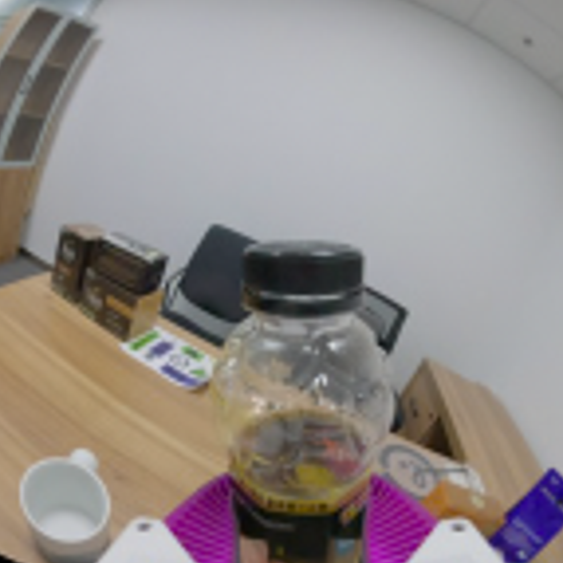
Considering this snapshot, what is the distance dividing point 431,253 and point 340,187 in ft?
1.876

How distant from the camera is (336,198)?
5.590 feet

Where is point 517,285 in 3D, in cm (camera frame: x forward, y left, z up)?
(156.4, -128.1, 3.2)

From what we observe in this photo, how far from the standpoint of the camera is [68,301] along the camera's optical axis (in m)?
0.641

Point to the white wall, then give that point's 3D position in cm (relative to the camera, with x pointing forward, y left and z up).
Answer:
(336, 100), at (163.1, -26.8, 97.9)

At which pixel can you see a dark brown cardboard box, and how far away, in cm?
(108, 273), 59.8 cm

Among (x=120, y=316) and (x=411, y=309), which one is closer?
(x=120, y=316)

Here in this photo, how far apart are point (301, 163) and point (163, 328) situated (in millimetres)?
1271

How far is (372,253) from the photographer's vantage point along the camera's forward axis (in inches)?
67.15

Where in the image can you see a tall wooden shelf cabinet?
(21, 92)

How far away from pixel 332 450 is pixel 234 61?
6.959 ft

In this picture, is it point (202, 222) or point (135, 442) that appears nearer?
point (135, 442)

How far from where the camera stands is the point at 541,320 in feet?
4.253

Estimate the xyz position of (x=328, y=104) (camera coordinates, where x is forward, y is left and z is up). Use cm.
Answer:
(164.1, -22.8, 95.4)

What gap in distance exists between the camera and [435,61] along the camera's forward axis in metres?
1.488

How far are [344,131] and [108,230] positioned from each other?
4.939 feet

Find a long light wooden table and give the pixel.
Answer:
(1, 395)

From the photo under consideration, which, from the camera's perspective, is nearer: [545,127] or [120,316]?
[120,316]

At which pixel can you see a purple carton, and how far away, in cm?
[541,513], 37.5 cm

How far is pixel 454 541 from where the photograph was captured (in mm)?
66

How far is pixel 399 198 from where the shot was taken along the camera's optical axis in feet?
5.399

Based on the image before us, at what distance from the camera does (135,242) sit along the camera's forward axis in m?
0.626
